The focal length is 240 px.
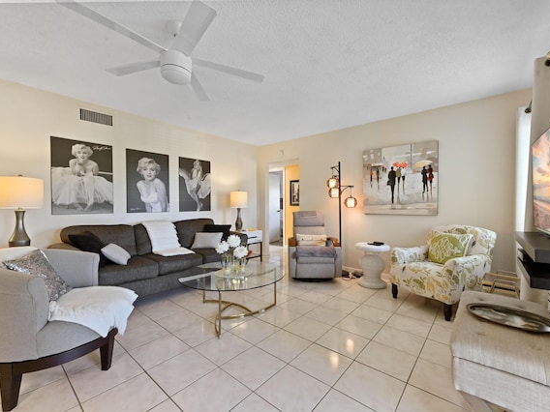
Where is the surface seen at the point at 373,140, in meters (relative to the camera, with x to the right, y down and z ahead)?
(1.59, -1.05, 3.87)

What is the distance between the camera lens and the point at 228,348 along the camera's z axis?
1.96m

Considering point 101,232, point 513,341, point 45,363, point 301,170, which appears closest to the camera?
point 513,341

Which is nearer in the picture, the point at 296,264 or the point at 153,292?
the point at 153,292

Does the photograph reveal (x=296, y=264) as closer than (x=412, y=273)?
No

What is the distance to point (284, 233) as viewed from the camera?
6.71 m

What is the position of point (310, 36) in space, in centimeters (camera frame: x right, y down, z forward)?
(28, -133, 188)

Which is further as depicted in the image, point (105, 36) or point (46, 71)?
point (46, 71)

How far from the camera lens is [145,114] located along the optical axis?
140 inches

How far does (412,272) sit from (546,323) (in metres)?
1.35

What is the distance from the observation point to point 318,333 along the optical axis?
2.17 m

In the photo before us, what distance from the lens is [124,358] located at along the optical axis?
1846 mm

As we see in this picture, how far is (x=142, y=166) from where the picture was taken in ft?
12.1

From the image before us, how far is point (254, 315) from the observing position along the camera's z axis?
2.53m

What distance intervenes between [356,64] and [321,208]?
268cm

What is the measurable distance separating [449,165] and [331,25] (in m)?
2.52

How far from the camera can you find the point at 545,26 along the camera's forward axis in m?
1.78

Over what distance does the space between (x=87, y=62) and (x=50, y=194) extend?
165cm

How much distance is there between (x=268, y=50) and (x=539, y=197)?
7.55 feet

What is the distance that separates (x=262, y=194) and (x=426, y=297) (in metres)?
3.70

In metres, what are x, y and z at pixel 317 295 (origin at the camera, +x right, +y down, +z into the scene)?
(0.54, 1.15, 3.08)

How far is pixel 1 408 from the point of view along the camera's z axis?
1.40 m

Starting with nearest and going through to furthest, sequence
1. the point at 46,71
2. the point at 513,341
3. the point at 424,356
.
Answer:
the point at 513,341 < the point at 424,356 < the point at 46,71
